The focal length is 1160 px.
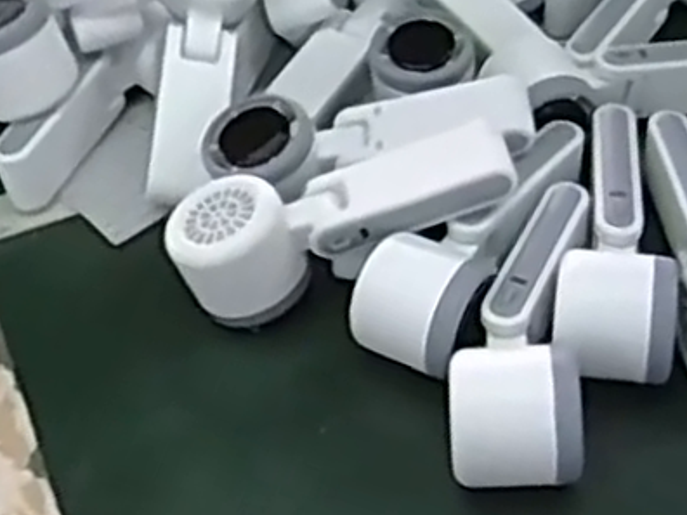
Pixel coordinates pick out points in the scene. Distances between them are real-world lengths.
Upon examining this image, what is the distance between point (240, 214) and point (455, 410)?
0.143 meters

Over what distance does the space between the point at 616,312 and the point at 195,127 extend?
249 mm

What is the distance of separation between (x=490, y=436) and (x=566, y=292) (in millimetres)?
81

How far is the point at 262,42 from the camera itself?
0.691 m

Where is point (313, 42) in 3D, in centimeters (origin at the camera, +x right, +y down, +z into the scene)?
(-1.8, -12.8, 68.7)

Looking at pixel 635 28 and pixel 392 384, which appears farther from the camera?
pixel 635 28

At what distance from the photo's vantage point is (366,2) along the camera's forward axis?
0.698m

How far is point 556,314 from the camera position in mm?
518

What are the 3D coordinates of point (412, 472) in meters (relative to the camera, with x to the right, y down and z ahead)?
(0.031, 0.096, 0.527)

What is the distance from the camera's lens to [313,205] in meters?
0.565

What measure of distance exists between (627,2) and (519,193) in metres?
0.171

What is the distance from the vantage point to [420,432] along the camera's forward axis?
0.543 meters

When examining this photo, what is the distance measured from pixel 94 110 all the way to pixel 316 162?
0.512ft

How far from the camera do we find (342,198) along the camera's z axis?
1.838 ft

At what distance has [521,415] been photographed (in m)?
0.476

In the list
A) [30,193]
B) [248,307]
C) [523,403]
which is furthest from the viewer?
[30,193]

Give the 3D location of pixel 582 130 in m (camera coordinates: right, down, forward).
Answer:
(0.126, -0.067, 0.601)

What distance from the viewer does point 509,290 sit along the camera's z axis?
1.722 feet

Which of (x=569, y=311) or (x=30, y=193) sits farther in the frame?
(x=30, y=193)

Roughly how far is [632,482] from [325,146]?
228 mm

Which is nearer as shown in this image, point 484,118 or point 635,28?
point 484,118

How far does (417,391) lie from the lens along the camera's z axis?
56.5 centimetres

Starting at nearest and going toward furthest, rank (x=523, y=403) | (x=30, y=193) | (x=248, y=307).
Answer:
(x=523, y=403)
(x=248, y=307)
(x=30, y=193)
